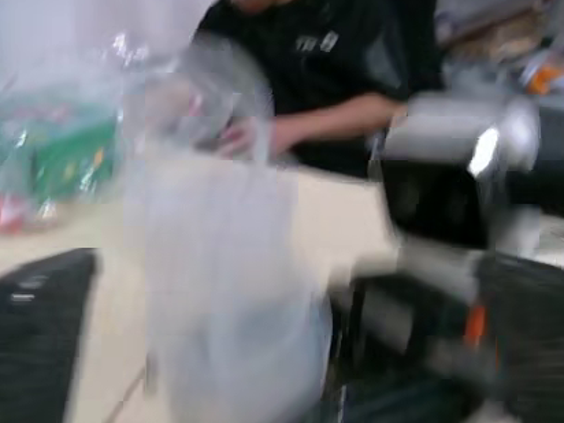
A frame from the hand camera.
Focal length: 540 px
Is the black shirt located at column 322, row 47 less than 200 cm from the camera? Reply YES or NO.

YES

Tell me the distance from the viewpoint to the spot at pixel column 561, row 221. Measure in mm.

I'd estimate 158 mm.

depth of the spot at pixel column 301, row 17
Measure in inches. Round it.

Roughly 42 in.

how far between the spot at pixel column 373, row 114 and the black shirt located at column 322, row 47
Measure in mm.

164 mm

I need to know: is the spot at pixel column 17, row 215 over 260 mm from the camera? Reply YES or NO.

YES

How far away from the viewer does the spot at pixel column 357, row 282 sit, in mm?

It's roughly 180 mm from the lens.

